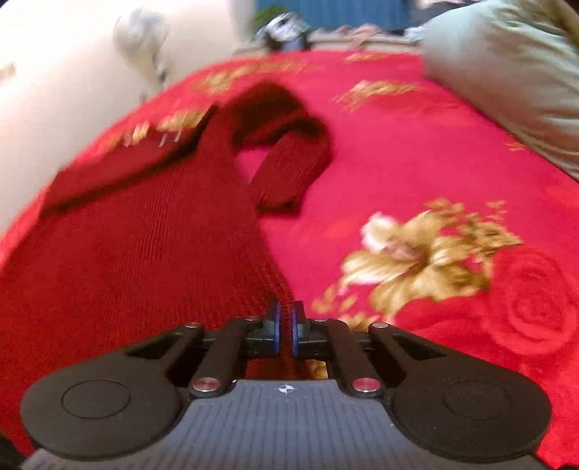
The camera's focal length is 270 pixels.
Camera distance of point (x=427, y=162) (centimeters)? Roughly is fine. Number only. 36
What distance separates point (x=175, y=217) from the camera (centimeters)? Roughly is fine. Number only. 31
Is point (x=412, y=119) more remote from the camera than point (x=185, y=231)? yes
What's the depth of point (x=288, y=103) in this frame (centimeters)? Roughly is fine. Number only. 40
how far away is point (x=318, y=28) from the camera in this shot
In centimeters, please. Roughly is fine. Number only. 192
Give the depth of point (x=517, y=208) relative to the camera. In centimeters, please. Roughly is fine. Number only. 27
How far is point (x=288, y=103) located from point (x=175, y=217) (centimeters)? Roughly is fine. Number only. 26
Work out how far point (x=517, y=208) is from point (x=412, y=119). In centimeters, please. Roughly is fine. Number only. 30
